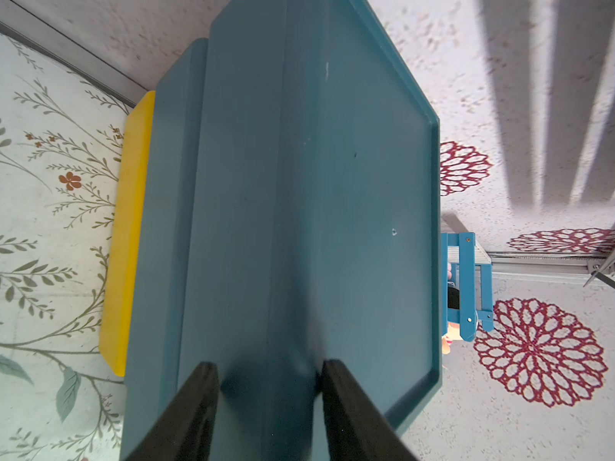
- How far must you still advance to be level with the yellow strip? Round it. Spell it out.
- Eleven centimetres
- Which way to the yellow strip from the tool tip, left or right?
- Left
